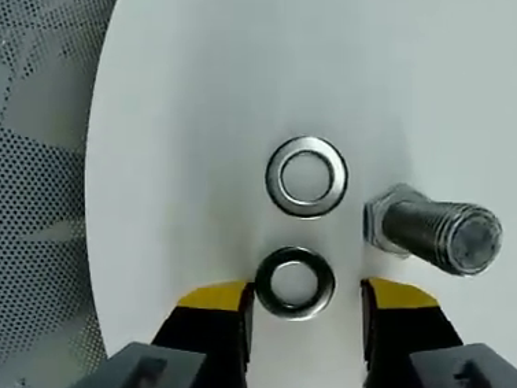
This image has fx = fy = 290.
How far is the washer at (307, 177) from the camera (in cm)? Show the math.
Real span ≈ 3.7 cm
Edge pixels: (307, 136), (307, 217)
Span in the image = 217 − 136 = 81 px
Depth = focal length × real span / span in the image = 290 × 3.7 / 81 = 13.2 cm
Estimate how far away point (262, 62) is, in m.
0.141
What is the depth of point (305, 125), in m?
0.136
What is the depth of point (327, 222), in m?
0.130
